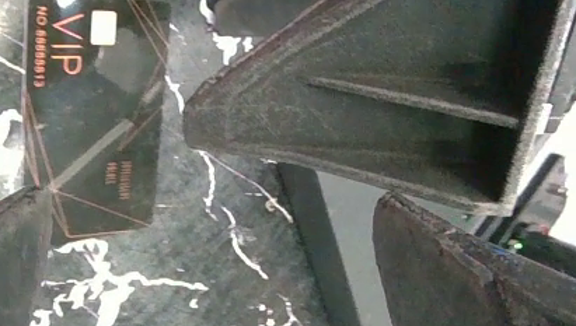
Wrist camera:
Can you tell how far the spot at pixel (97,129) is from the camera?

roughly 20 centimetres

Find the distance between the spot at pixel (474,189) and the camera.

roughly 15 centimetres

Less than 6.1 centimetres between the lens and the spot at pixel (304,56)?

nope

From this vantage point, how far off is the spot at pixel (292,242)?

roughly 30 centimetres

In three-dimensional space, how far apart are the spot at pixel (544,230) and the spot at pixel (292,242)?

roughly 30 centimetres

Checking: how far is the spot at pixel (384,34) from my camera right now?

roughly 14 centimetres

Quick check: how far is the spot at pixel (419,122) from the spot at pixel (304,56)?

roughly 3 centimetres

Distance from camera: which is greater, the spot at pixel (419,122) or the spot at pixel (544,230)?

the spot at pixel (544,230)

